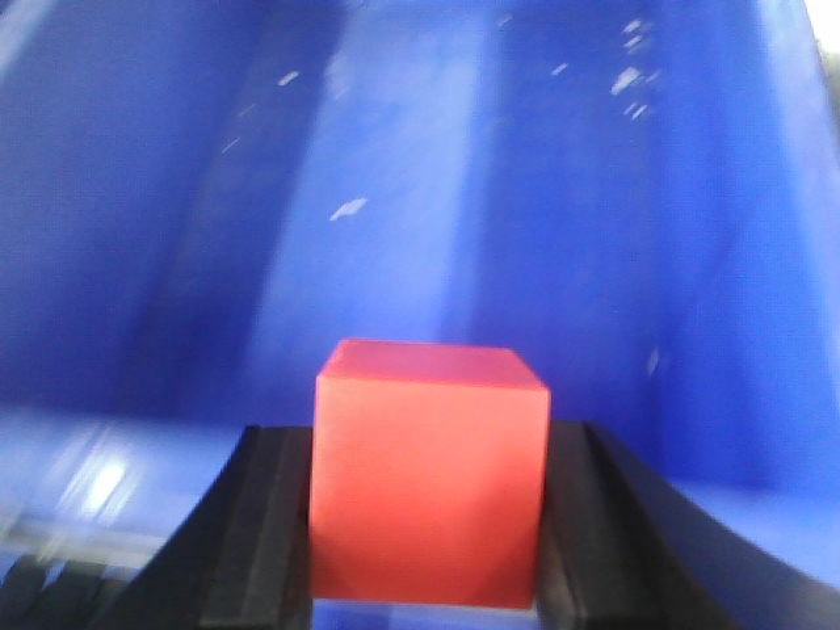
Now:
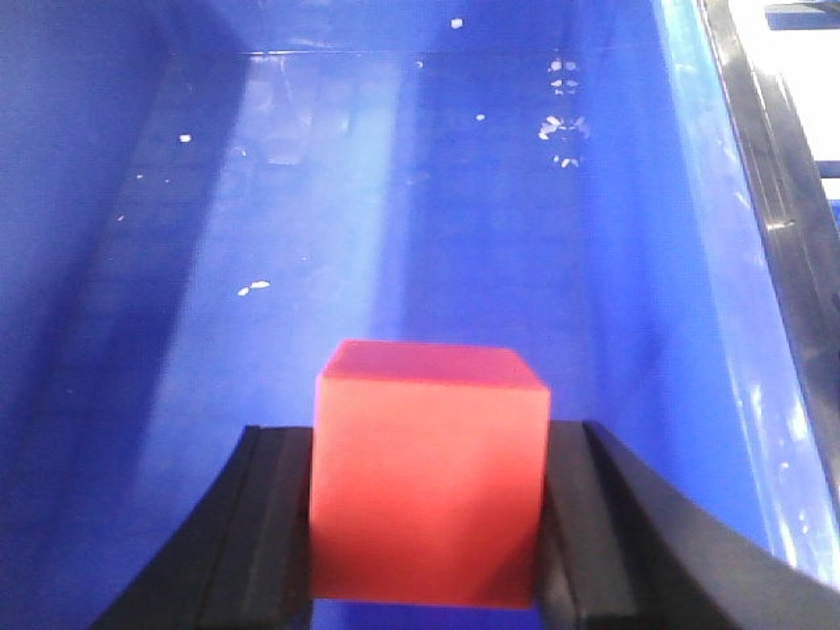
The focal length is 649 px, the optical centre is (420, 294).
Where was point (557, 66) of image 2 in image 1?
[635, 24]
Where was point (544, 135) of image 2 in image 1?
[620, 89]
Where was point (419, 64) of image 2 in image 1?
[506, 17]
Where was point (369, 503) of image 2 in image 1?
moved
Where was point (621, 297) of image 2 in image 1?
[697, 224]
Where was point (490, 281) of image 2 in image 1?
[567, 216]
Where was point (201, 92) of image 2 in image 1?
[299, 40]
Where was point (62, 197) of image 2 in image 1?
[184, 123]
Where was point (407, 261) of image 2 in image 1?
[489, 196]
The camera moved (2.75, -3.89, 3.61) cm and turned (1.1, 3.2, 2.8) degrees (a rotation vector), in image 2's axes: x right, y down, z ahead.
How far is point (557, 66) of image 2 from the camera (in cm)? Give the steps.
Match in image 1: (635, 24)
Lens distortion: small
Corrected for the turn = (635, 24) rotated by (-1.1, -3.2, -2.8) degrees = (581, 34)
Shift in y = 34 - 66 = -32 px
Pixels from centre = 34 - 294 = -260 px
Depth = (focal length × move down - pixels from centre × move ahead) / shift = (649 × (-3.89) - (-260) × 3.61) / (-32) = (-2524.61 - (-938.6)) / (-32) = -1586.01 / (-32) = 49.6 cm
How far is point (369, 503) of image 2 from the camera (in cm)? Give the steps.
Match in image 1: it moved, so can't triangulate
Depth by eye ≈ 9.0 cm
